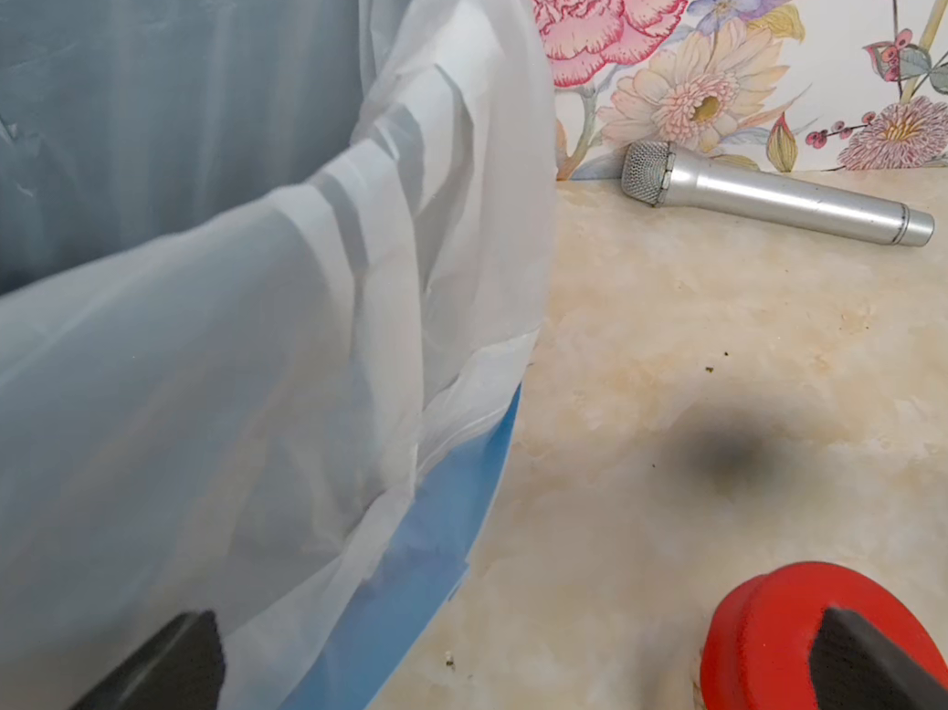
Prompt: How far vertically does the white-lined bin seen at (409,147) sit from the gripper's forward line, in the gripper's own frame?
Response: Up by 6.2 centimetres.

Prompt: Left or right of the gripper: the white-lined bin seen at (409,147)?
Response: Left.

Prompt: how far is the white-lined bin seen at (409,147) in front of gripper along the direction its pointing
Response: Roughly 4.6 centimetres.

